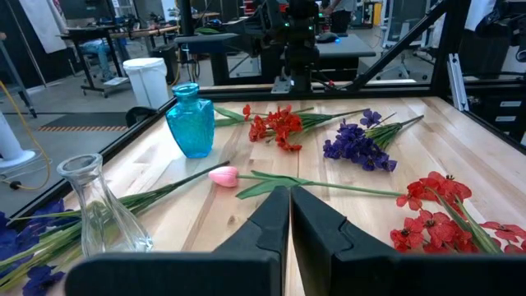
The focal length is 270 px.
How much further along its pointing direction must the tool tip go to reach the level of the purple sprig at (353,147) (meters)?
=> Projected onto the approach axis, the distance from the fingertips to the purple sprig at (353,147) comes to 0.300 m.
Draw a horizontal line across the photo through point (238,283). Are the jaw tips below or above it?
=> In the photo, the jaw tips are above point (238,283).
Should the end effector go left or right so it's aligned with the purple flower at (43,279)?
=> Horizontally, the purple flower at (43,279) is offset from the gripper to the left.
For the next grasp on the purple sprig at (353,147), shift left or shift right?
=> To grasp the purple sprig at (353,147), the jaws have to slide right.
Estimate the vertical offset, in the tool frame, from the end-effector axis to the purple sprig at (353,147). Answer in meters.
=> The TCP, moving up or down in the tool frame to center on the purple sprig at (353,147), needs to go 0.083 m down.
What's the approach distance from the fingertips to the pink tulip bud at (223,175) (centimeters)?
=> Moving straight along its axis, the tool tip reaches the level of the pink tulip bud at (223,175) after 25.4 cm.
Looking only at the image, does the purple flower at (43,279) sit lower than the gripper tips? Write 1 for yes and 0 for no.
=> 1.
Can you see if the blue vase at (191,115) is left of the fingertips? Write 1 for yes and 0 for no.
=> 1
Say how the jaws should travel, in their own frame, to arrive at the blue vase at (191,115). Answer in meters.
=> Measured from the fingertips in gripper coordinates, the blue vase at (191,115) lies 0.135 m to the left, 0.041 m down and 0.339 m forward.
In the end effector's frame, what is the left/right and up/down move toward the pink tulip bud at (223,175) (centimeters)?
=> The in-plane displacement from the gripper axis to the pink tulip bud at (223,175) amounts to 7.1 cm to the left and 11.1 cm down.
